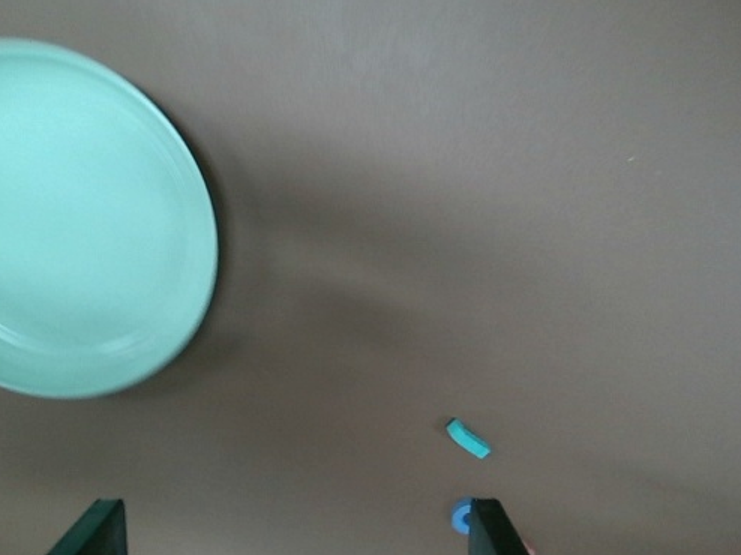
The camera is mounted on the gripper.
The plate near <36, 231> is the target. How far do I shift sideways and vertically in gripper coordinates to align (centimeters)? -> It's 16.7 centimeters left and 8.2 centimeters up in the gripper's frame.
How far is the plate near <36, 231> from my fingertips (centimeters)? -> Around 26.2 centimeters to the plate near <36, 231>.
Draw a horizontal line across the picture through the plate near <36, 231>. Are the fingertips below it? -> Yes.
